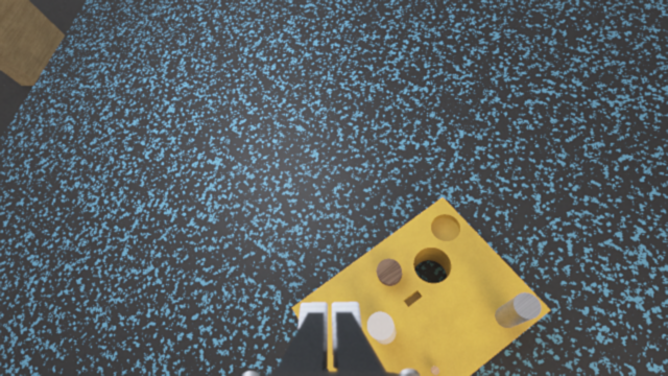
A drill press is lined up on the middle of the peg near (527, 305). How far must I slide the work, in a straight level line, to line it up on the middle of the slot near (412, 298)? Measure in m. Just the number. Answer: 0.080
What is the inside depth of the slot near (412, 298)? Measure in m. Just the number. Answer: 0.008
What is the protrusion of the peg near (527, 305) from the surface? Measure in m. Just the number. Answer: 0.067
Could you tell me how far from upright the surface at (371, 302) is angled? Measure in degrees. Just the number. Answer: 90
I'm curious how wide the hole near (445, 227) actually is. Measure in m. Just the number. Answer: 0.028
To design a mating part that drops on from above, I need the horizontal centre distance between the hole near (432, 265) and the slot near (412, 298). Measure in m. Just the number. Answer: 0.037
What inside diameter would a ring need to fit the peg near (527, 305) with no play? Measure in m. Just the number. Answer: 0.018
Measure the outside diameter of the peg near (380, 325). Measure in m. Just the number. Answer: 0.021
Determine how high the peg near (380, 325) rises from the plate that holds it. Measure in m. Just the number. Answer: 0.052
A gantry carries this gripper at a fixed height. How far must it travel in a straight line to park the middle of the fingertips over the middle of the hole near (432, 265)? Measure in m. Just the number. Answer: 0.090
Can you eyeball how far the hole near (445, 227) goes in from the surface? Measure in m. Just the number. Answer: 0.010
